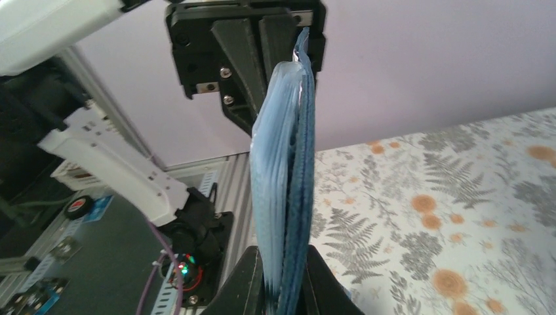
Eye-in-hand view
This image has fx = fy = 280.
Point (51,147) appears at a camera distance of 349 millimetres.
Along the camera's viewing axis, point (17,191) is 1737 millimetres out.
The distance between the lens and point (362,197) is 551 millimetres.
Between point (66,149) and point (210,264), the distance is 298 millimetres.
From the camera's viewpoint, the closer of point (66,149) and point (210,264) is point (66,149).
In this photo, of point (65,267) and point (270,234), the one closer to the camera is point (270,234).
